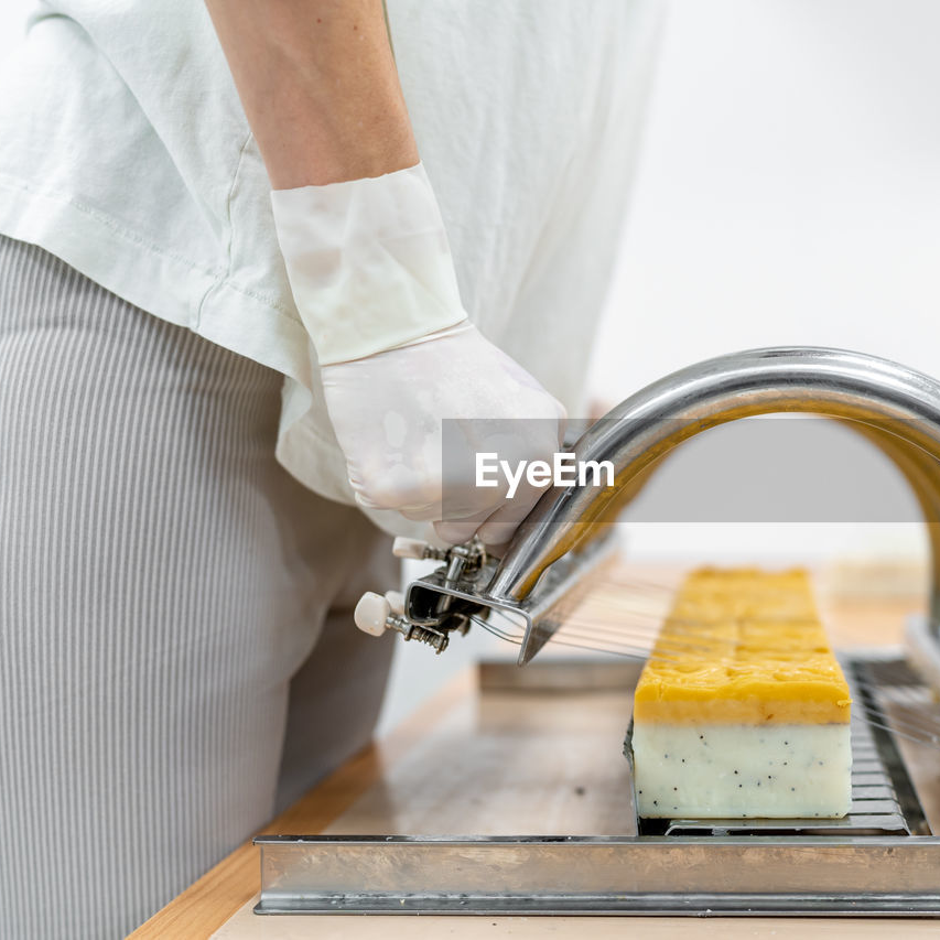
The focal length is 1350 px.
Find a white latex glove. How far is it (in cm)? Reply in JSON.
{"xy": [410, 357], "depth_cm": 59.3}
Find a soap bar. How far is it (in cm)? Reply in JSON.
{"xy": [742, 704], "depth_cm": 56.6}
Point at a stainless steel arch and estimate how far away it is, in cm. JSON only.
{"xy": [909, 423], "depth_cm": 55.8}
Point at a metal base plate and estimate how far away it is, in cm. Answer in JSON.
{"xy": [720, 859], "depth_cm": 55.4}
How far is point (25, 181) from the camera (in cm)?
63.6
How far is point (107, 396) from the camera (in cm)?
62.9
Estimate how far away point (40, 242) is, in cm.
62.2
